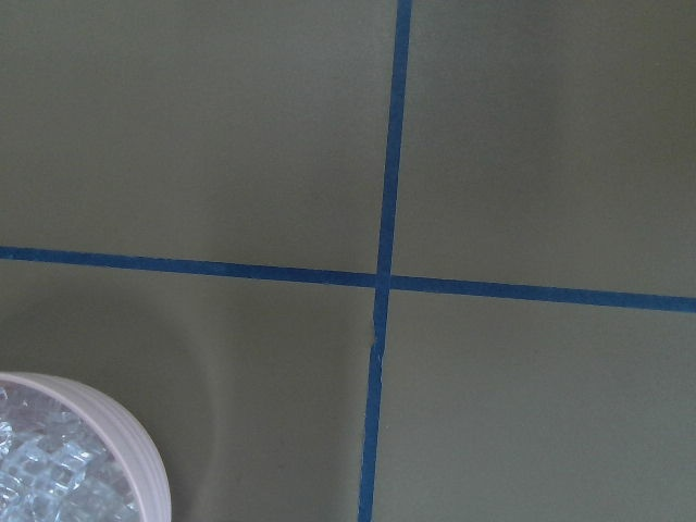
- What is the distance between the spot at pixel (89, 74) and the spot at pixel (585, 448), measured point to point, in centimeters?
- ~45.7 centimeters
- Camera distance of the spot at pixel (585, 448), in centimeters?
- ~34.4 centimeters
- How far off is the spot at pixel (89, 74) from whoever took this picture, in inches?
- ~15.3 inches
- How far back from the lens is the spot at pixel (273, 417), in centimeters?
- ~36.6 centimeters
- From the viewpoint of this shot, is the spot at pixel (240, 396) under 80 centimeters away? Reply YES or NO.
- YES
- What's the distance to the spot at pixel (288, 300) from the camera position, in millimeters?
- ~368 millimeters
